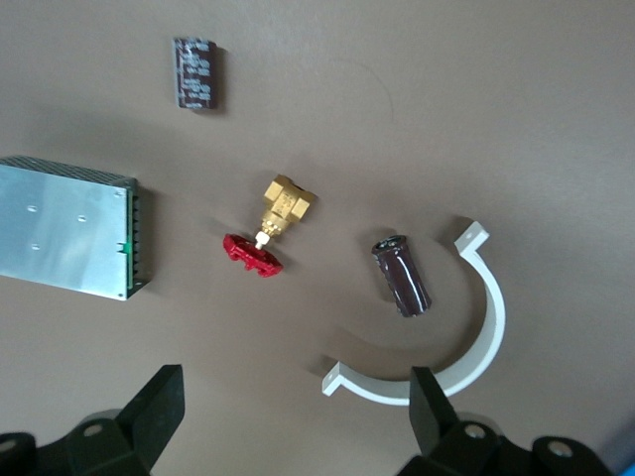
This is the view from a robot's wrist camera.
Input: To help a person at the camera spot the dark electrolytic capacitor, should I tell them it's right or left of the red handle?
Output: right
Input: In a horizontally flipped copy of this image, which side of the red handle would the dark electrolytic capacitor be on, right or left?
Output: left
